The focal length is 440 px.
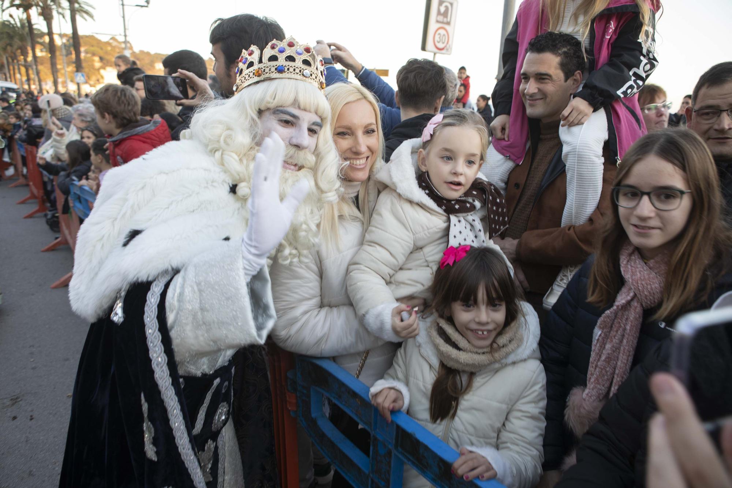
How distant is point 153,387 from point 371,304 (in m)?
0.80

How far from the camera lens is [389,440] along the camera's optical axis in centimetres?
149

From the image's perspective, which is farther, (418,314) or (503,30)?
(503,30)

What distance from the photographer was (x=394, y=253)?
5.97ft

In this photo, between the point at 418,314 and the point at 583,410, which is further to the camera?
the point at 418,314

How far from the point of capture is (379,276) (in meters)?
1.78

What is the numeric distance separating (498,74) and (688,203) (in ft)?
17.0

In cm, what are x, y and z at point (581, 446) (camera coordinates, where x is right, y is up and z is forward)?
(62, -58, 126)

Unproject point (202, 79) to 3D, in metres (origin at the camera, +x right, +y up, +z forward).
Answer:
(-1.40, 1.41, 3.75)

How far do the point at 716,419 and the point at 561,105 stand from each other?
213cm

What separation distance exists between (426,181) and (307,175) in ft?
1.75

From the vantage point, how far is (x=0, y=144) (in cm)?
576

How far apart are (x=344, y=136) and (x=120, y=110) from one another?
2.73 metres

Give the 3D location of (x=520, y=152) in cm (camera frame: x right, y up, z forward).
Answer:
(87, 52, 245)

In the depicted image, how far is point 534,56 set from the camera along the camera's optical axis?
2.18 metres

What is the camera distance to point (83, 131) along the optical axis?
5.70m

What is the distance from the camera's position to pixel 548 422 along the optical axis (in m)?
1.65

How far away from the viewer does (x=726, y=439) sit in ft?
1.33

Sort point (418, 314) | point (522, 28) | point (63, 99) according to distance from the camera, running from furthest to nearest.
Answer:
1. point (63, 99)
2. point (522, 28)
3. point (418, 314)

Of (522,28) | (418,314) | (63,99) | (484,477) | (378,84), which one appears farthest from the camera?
(63,99)

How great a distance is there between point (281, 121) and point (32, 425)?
282 centimetres

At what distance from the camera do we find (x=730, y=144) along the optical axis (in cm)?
191

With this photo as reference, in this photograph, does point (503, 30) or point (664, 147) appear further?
point (503, 30)
